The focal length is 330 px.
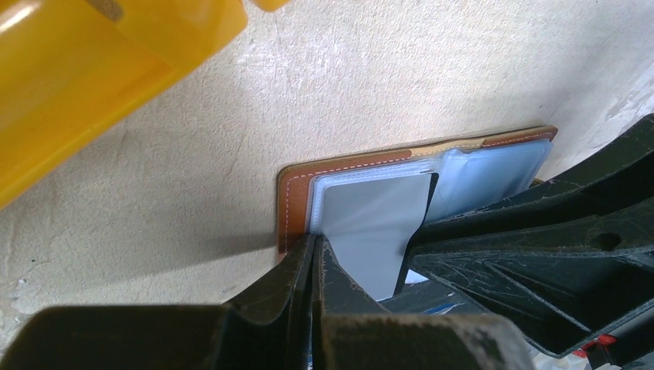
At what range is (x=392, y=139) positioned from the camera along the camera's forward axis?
0.138 metres

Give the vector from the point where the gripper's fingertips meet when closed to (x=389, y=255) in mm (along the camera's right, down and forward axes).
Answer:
(38, 12, 27)

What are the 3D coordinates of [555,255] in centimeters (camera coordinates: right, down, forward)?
(9.0, 2.7, 13.2)

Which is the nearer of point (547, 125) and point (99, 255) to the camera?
point (99, 255)

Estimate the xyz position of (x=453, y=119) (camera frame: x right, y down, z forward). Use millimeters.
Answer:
(54, -30, 146)

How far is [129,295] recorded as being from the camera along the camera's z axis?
12.8 cm

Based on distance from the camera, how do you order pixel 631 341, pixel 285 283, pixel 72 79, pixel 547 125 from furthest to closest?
pixel 547 125
pixel 631 341
pixel 285 283
pixel 72 79

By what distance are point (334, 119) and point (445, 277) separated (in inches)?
3.89

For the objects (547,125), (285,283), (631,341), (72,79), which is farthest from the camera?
(547,125)

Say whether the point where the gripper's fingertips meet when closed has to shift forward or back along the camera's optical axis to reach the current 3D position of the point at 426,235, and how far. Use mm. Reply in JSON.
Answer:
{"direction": "forward", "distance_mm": 24}

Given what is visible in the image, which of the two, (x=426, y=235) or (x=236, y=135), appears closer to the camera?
(x=236, y=135)

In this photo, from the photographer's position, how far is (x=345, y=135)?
0.125 m

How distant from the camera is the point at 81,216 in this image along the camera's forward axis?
0.100 meters

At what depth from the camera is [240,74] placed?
94 mm

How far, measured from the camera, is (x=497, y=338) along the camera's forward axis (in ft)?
0.103

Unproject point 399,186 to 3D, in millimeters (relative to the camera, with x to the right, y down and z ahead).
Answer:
(30, 0, 150)

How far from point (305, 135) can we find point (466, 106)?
7.6 cm

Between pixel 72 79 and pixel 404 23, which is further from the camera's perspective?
pixel 404 23

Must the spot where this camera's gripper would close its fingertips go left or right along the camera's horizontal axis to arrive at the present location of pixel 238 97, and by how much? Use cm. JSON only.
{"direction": "left", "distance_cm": 2.0}

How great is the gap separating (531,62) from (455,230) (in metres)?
0.085

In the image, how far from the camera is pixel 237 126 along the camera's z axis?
10.4 centimetres

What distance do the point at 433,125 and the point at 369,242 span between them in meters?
0.063

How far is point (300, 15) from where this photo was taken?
0.300ft

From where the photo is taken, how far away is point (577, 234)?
13.0 centimetres

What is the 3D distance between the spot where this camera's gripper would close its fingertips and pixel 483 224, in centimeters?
8.5

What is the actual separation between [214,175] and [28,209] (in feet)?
0.166

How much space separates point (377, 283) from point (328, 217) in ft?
0.214
